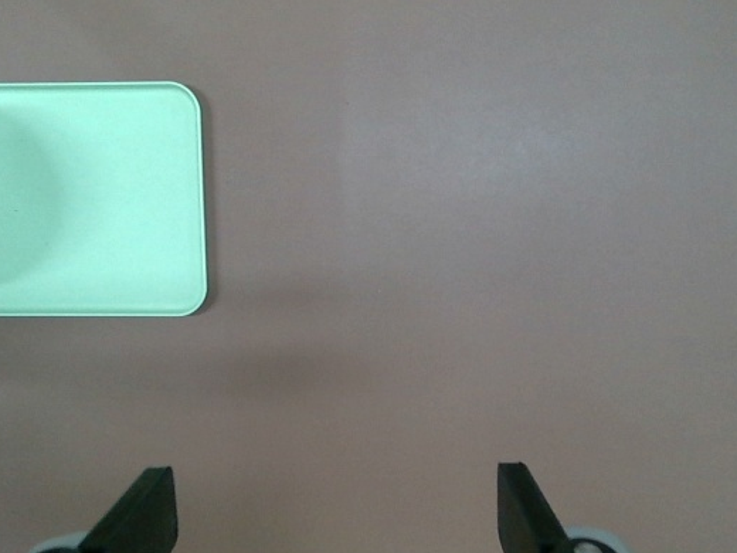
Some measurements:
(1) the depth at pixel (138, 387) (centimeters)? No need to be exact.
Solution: 66 cm.
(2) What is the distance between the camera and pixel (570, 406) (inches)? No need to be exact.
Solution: 26 in.
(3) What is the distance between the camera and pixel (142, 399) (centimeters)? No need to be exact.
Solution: 66 cm.
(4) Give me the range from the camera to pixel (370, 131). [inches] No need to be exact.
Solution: 24 in.
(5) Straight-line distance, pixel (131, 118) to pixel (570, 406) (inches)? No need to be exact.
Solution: 24 in.
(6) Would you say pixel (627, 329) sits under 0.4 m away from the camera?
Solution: Nope.
